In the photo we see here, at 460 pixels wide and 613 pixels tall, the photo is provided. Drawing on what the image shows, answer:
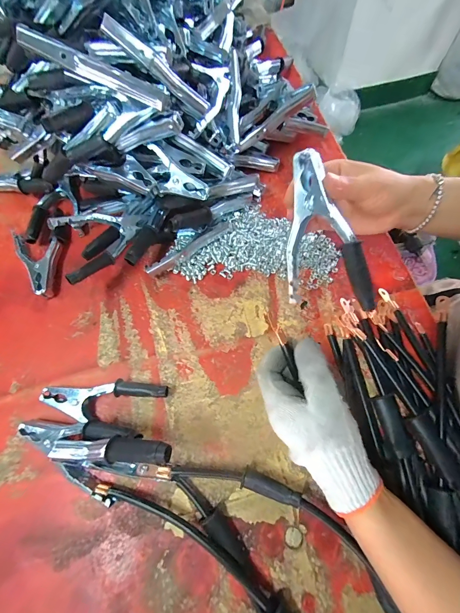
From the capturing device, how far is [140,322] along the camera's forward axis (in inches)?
15.70

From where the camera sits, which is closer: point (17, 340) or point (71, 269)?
point (17, 340)

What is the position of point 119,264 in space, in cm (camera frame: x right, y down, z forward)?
(-16.5, -6.2, 43.4)

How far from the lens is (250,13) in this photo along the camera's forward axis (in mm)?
695

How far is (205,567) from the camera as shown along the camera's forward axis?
0.962 ft

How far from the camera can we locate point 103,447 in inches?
10.95

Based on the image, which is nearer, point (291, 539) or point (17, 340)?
point (291, 539)

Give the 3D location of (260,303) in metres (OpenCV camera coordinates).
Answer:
(0.042, -0.004, 0.401)

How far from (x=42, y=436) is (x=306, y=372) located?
0.30 metres

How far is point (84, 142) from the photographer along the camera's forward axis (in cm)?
34.4

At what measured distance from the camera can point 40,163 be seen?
46.0 cm

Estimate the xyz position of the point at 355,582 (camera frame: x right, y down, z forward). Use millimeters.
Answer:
(123, 269, 285)

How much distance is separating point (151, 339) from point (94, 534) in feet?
0.71

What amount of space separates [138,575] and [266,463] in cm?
16.5

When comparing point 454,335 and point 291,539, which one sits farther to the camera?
point 454,335

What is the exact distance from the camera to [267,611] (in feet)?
0.86

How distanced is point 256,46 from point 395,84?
5.363 ft

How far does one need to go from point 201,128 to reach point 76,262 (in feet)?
0.87

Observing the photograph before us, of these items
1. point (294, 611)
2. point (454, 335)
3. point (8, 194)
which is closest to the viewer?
point (294, 611)

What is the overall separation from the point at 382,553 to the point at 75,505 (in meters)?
0.30

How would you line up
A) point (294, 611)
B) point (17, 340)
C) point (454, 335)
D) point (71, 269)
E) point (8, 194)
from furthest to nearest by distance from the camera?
point (8, 194)
point (71, 269)
point (17, 340)
point (454, 335)
point (294, 611)

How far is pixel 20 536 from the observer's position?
0.31 m

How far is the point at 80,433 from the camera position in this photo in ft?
1.02
